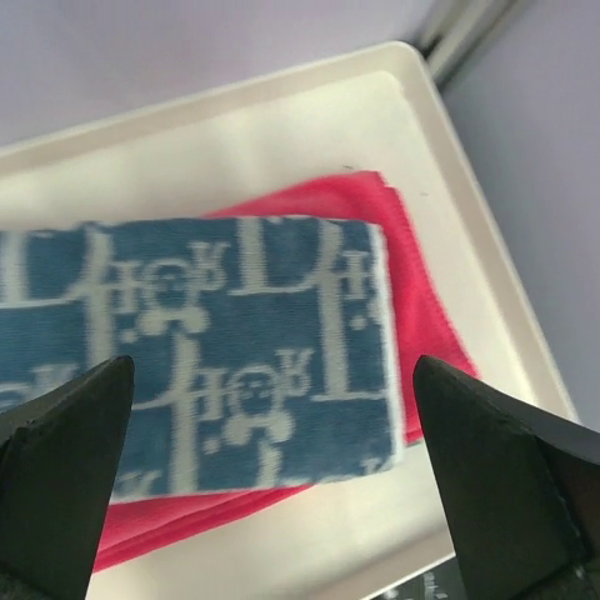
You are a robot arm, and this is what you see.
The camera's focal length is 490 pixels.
(1) Relative to the fingertips, is the patterned blue towel @ <253, 324> or the red-pink towel @ <139, 528> nearer?
Solution: patterned blue towel
